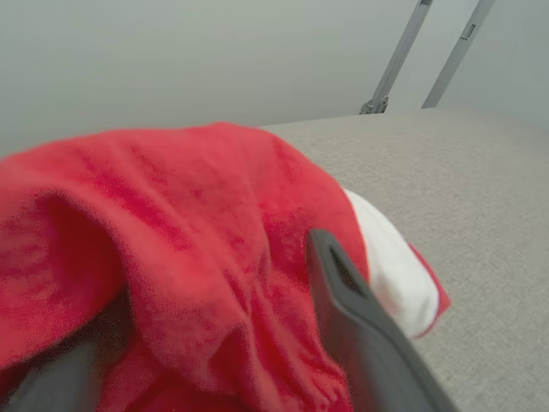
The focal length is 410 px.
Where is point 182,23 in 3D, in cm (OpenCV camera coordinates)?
(-14.0, -27.6, 61.0)

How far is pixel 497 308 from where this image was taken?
289 millimetres

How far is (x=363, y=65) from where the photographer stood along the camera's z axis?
101.7 centimetres

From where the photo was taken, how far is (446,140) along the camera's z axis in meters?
0.55

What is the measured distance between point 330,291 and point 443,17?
111.5 centimetres

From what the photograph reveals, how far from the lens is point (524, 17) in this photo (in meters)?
0.89

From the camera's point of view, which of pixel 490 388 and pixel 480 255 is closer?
pixel 490 388

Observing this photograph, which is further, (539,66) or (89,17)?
(539,66)

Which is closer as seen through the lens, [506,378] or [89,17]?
[506,378]

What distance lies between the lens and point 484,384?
0.23 metres

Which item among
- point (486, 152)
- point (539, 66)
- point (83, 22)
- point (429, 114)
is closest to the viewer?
point (83, 22)

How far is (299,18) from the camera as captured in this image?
0.77 metres

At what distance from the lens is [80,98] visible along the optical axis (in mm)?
565

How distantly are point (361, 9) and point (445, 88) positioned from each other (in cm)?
32.3

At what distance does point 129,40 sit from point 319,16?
1.305ft

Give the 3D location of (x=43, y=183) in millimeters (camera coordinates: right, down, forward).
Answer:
(-44, -4, 73)

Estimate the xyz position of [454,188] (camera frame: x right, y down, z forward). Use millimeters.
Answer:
(178, -17, 429)

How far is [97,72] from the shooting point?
0.56 meters

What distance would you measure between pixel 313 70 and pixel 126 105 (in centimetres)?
43.7

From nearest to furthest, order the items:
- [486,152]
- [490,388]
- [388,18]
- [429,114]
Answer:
1. [490,388]
2. [486,152]
3. [429,114]
4. [388,18]

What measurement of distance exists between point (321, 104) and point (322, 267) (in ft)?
3.13

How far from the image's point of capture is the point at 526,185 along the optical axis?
0.50 metres

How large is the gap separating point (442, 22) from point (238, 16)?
0.59 meters
